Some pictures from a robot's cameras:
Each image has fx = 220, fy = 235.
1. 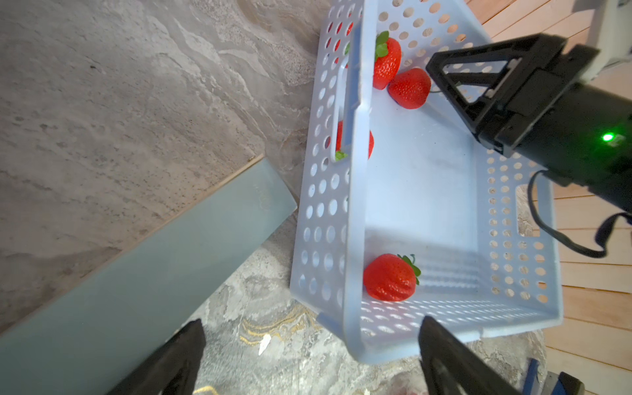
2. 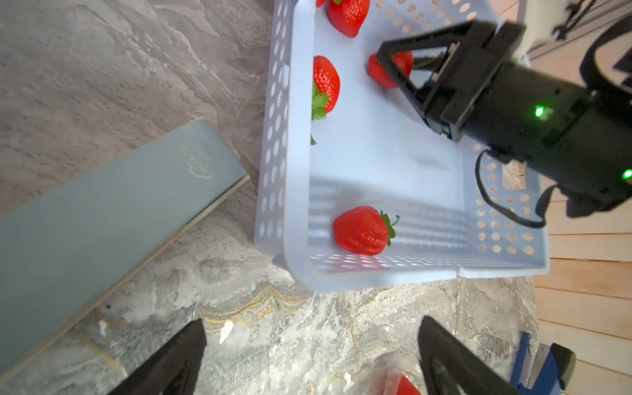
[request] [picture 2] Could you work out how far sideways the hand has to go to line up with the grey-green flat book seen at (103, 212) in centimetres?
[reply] 7.1 centimeters left, roughly.
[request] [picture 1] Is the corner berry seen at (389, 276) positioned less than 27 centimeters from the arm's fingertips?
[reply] Yes.
